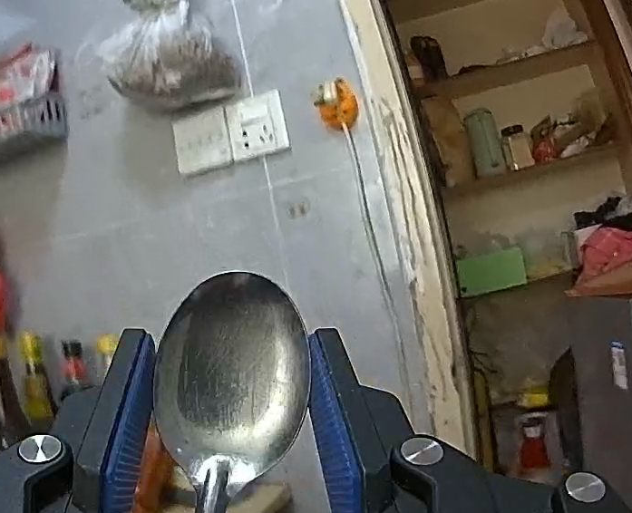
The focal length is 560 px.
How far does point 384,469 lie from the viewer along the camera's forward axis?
0.081 metres

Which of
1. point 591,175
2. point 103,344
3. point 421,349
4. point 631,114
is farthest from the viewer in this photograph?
point 591,175

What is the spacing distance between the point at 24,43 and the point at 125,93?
0.360 m

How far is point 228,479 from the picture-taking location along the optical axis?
10.6 centimetres

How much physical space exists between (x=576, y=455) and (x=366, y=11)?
55.35 inches

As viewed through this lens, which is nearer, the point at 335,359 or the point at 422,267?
the point at 335,359

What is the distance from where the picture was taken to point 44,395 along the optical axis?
75.4 centimetres

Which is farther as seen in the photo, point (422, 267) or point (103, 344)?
point (103, 344)

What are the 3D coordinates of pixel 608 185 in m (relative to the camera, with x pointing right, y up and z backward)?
(1.090, 0.229, -1.843)

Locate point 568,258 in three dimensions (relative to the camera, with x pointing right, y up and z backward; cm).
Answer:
(87.1, -2.5, -178.2)

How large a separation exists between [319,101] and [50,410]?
0.599 meters

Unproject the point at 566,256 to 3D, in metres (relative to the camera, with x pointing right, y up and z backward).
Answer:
(0.870, -0.016, -1.796)

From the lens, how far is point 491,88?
1.977 meters

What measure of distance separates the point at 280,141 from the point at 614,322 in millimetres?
809

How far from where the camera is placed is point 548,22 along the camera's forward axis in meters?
1.852

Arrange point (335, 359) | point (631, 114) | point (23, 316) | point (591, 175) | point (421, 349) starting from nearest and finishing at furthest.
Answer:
1. point (335, 359)
2. point (421, 349)
3. point (23, 316)
4. point (631, 114)
5. point (591, 175)

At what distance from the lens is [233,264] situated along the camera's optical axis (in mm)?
772

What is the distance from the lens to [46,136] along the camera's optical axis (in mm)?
823

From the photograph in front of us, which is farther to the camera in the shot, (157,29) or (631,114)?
(631,114)

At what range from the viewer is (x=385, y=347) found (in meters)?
0.719

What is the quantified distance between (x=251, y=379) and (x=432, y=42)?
6.803 feet

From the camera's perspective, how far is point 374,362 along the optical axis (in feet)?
2.367

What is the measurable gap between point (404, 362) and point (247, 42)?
1.655 feet
